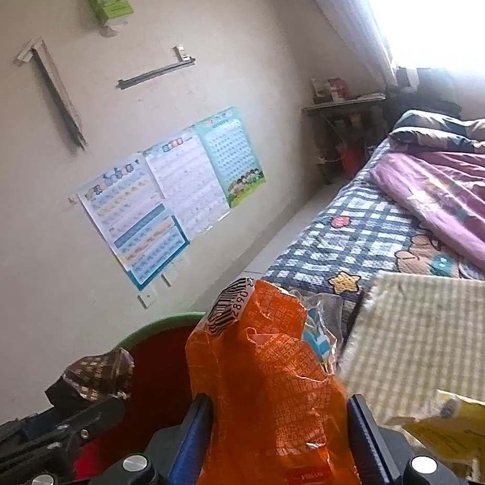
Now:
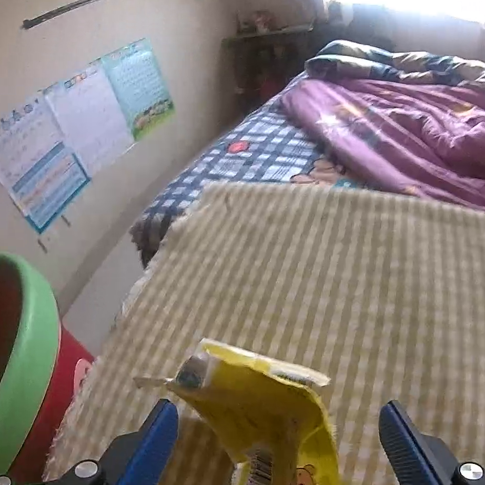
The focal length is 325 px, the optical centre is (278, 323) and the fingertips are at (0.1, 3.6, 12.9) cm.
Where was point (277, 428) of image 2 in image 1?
[479, 445]
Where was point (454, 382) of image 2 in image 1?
out of view
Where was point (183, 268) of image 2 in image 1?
[383, 341]
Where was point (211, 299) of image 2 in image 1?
[412, 365]
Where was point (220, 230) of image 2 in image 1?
[403, 313]
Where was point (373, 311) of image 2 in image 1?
out of view
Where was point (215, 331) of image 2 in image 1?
[420, 388]
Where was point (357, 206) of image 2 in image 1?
out of view
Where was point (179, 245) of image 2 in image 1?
[373, 323]
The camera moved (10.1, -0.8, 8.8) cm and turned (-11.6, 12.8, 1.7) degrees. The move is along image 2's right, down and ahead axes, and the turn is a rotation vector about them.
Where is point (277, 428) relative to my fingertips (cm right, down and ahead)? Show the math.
In image 1: (479, 445)
Lens distortion: too large to triangulate
Estimated depth ≈ 12.5 cm
Right of the camera ≈ -0.1 cm
Down from the camera ≈ 4.2 cm
Offset = (right, down, depth) - fingertips = (-0.1, 4.2, 12.5) - (0.1, 3.6, 12.9) = (-0.2, 0.6, -0.4) cm
Would closing now pinch that exact spot? yes
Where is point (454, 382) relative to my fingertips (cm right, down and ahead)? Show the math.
In image 1: out of view, so can't triangulate
Estimated depth ≈ 15.3 cm
Right of the camera ≈ 9.4 cm
Down from the camera ≈ 3.2 cm
Offset = (right, down, depth) - fingertips = (9.4, 3.2, 15.3) - (0.1, 3.6, 12.9) = (9.3, -0.4, 2.4) cm
Would closing now pinch that exact spot? no
